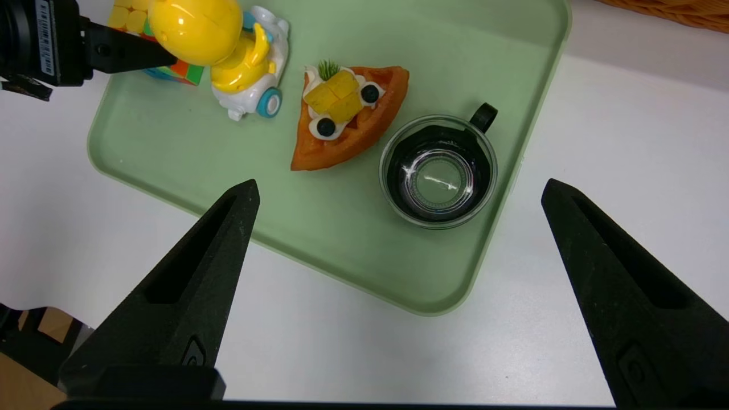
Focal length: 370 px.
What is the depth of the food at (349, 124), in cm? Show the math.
True size ≈ 7.1 cm
Endpoints: (344, 161), (358, 67)
Size in the image = √((358 - 344)² + (161 - 67)²) = 95 px
Depth = focal length · true size / size in the image = 370 · 7.1 / 95 = 27.7 cm
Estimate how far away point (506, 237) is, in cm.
27.9
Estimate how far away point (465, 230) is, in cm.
28.4
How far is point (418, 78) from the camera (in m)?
0.303
